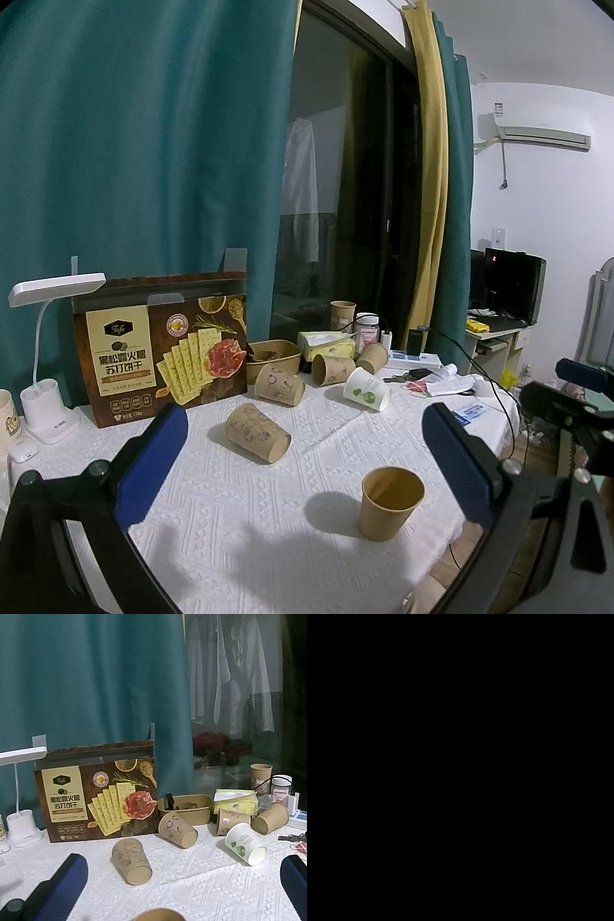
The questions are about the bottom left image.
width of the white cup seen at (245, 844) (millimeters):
64
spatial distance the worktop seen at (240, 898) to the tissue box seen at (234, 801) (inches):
12.0
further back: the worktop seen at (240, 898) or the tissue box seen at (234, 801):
tissue box
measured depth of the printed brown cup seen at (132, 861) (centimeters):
43.4
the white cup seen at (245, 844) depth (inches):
18.8
